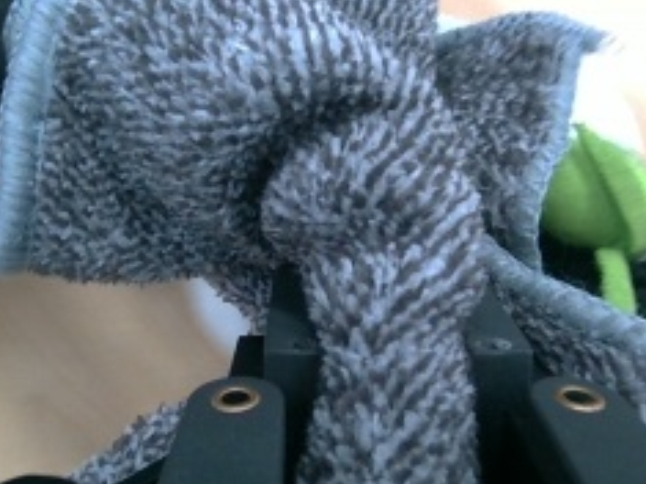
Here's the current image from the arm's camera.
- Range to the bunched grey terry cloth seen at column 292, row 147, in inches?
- 3.3 inches.
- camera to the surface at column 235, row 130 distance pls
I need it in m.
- 0.082 metres.
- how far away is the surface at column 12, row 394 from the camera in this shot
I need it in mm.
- 198 millimetres.
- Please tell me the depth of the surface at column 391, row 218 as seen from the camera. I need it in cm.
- 8.0 centimetres.
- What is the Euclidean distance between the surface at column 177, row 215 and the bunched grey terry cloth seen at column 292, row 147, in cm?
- 2.2 centimetres.
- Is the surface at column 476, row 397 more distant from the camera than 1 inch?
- Yes.
